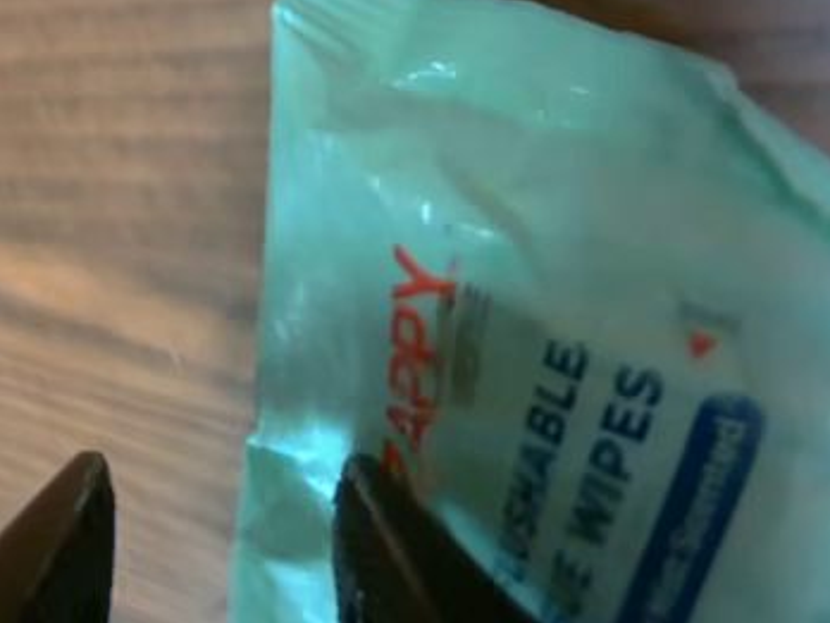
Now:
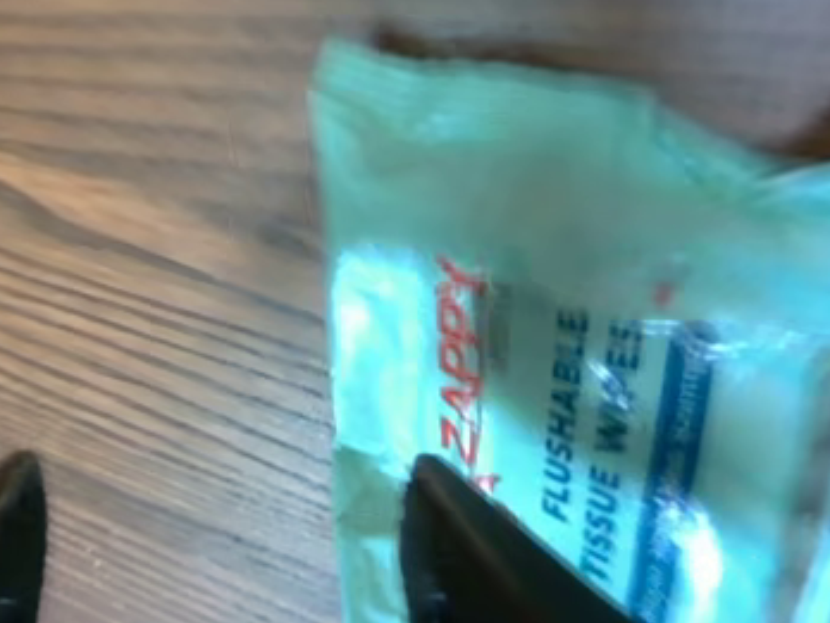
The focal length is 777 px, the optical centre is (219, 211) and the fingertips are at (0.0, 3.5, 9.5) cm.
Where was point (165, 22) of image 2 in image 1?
[89, 66]
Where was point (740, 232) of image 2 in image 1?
[829, 269]
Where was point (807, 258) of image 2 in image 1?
out of view
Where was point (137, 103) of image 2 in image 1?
[66, 161]
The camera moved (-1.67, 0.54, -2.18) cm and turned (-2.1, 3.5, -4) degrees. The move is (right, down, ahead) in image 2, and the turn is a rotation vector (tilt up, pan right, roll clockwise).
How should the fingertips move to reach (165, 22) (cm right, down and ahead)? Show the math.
Same point in image 1: (89, 66)
Lens distortion: small
Corrected for the turn = (89, 66) rotated by (2.1, -3.5, 4) degrees = (50, 24)
Shift in x = 50 - 165 = -115 px
Pixels from centre = 50 - 219 = -169 px
Depth = (focal length · move right - pixels from centre · move ahead) / shift = (777 · (-1.67) - (-169) · (-2.18)) / (-115) = (-1297.59 - 368.42) / (-115) = -1666.01 / (-115) = 14.5 cm
Right of the camera = (x - centre x) · depth / focal length = (165 - 219) · 14.5 / 777 = -1.0 cm
Down from the camera = (y - centre y) · depth / focal length = (22 - 211) · 14.5 / 777 = -3.5 cm
Offset = (right, down, depth) - fingertips = (-1.0, -3.5, 14.5) - (0.0, 3.5, 9.5) = (-1.0, -7.0, 5.0) cm
Between the fingers? no
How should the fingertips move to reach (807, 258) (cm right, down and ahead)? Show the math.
Same point in image 1: out of view, so can't triangulate
Depth ≈ 10.5 cm
Right of the camera ≈ 8.1 cm
Down from the camera ≈ 0.7 cm
Offset = (right, down, depth) - fingertips = (8.1, 0.7, 10.5) - (0.0, 3.5, 9.5) = (8.1, -2.8, 1.0) cm
Between the fingers? no
